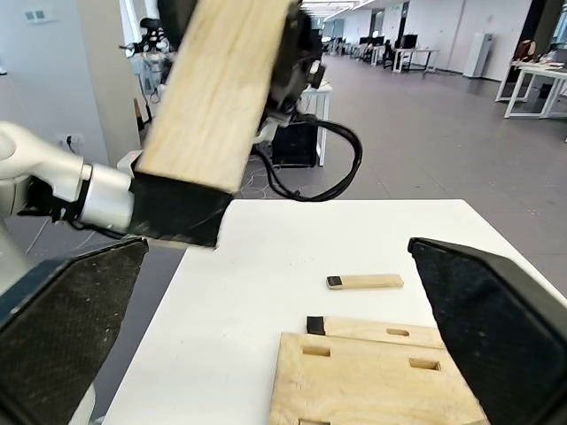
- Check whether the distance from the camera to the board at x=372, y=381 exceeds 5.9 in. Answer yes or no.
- yes
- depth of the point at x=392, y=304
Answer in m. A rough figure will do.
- 0.45 m
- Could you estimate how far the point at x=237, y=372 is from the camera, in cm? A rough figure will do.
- 37 cm
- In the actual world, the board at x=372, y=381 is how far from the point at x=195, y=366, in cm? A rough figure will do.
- 24 cm
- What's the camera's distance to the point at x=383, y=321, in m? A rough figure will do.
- 0.42 m
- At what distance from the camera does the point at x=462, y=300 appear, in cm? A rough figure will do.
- 7 cm
